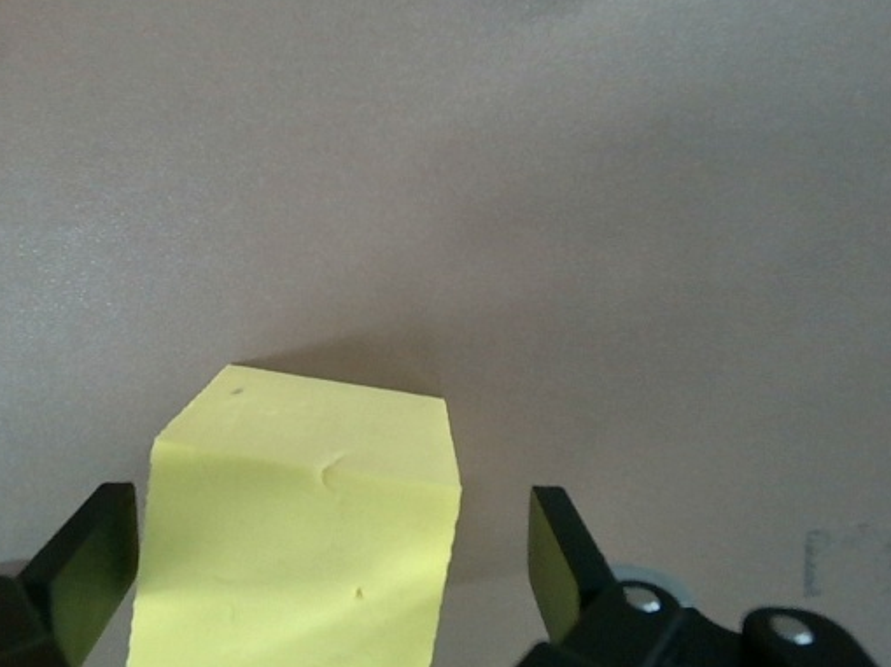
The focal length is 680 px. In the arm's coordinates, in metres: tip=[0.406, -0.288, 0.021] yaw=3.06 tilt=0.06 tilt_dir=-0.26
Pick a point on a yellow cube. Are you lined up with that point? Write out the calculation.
Yellow cube: at (300, 533)
Going straight down, the gripper lands at: (332, 524)
Error right in the picture ≈ -0.003 m
Error up in the picture ≈ 0.013 m
Picture right, in the arm's axes = (cos(yaw), sin(yaw)) = (cos(3.06), sin(3.06)) = (-0.997, 0.082)
Picture up, in the arm's axes = (-sin(yaw), cos(yaw)) = (-0.082, -0.997)
Move = error right * picture right + error up * picture up = -0.003 * (-0.997, 0.082) + 0.013 * (-0.082, -0.997) = (0.002, -0.013) m
Target = tip + move = (0.406, -0.288) + (0.002, -0.013) = (0.408, -0.301) m
Distance to move = sqrt(0.002^2 + (-0.013)^2) = 0.013 m
Lined up (within 0.02 m)? 0.013 < 0.02, so yes
